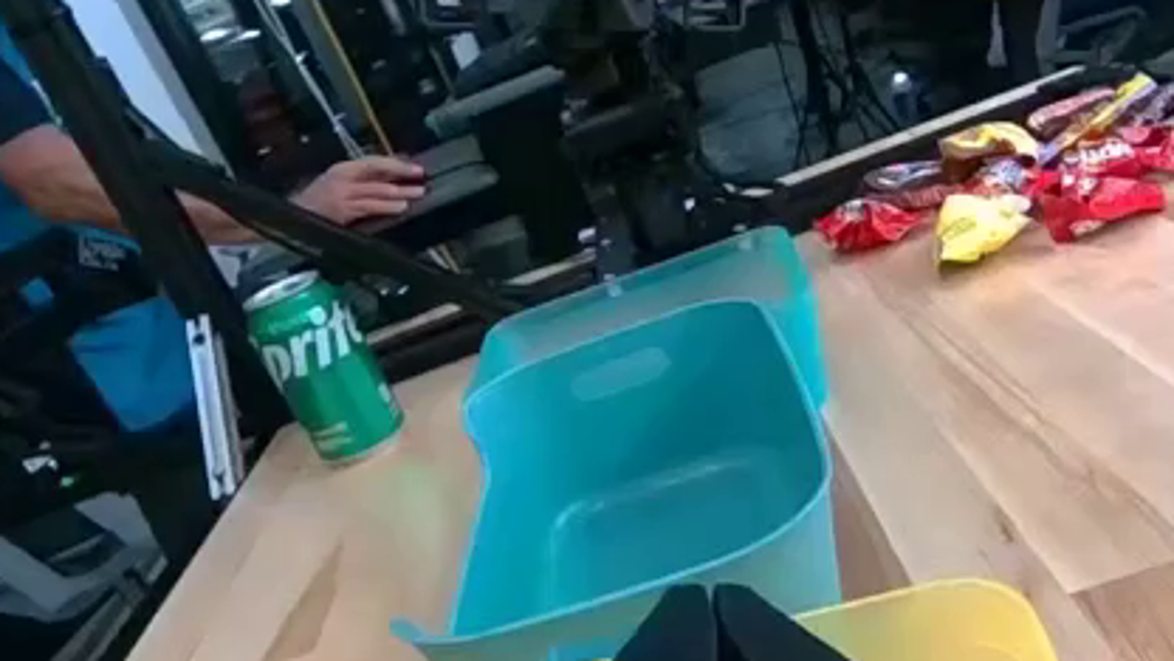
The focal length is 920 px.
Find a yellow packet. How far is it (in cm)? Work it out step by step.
Pixel: (983, 224)
Opposite edges: (938, 228), (1020, 228)
Span in pixels = 1020 - 938 = 82 px
Real span ~ 4.9 cm
Distance = focal length * real span / span in pixels = 920 * 4.9 / 82 = 55.0 cm
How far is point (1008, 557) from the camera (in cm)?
33.0
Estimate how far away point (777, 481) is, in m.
0.413
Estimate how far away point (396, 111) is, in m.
3.337
